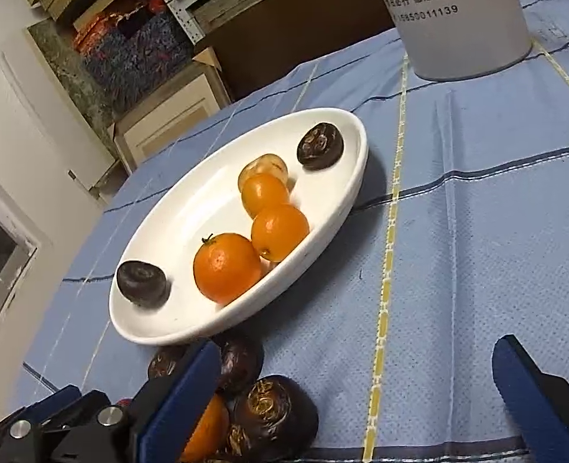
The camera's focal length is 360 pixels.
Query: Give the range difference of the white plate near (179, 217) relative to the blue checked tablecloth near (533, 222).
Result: Roughly 22.3 centimetres.
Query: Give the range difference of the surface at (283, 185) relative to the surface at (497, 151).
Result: Roughly 6.9 centimetres.
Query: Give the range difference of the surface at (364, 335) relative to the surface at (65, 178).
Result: Roughly -116.5 centimetres.
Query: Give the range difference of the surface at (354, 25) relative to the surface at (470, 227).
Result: Roughly 80.2 centimetres.
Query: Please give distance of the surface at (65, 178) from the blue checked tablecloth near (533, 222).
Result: It's about 161.7 centimetres.
